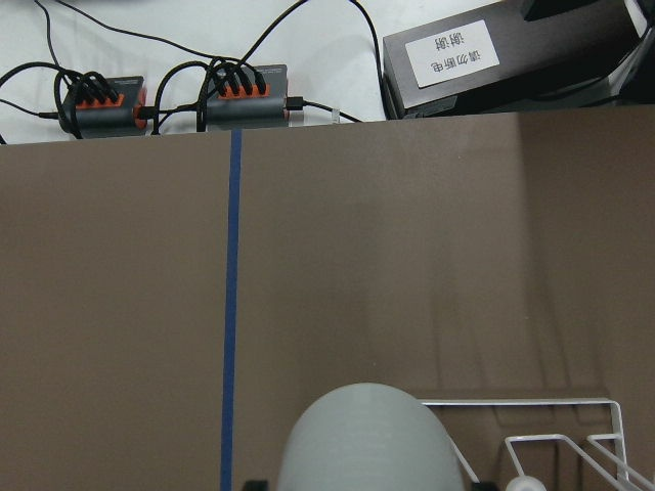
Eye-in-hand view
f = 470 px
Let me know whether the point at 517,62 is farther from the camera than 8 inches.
Yes
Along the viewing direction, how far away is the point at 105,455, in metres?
0.410 metres
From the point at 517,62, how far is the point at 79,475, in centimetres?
54.6 centimetres
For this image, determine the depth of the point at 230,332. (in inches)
16.2 inches
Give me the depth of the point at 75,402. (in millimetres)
420 millimetres
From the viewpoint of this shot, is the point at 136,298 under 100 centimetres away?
Yes
